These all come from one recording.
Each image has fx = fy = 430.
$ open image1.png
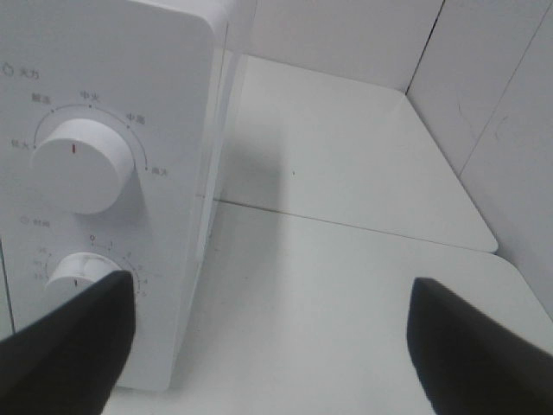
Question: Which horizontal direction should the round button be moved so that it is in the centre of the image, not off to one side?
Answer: Right.

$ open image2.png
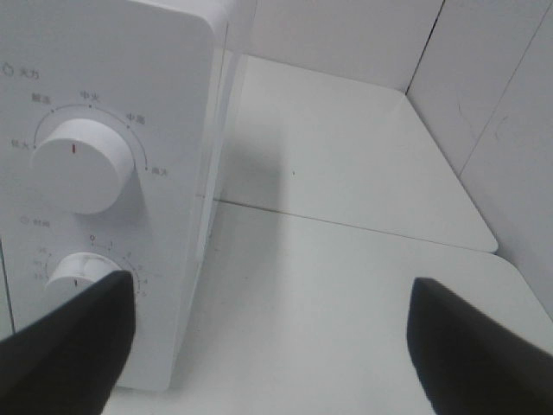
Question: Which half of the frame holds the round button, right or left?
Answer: Left.

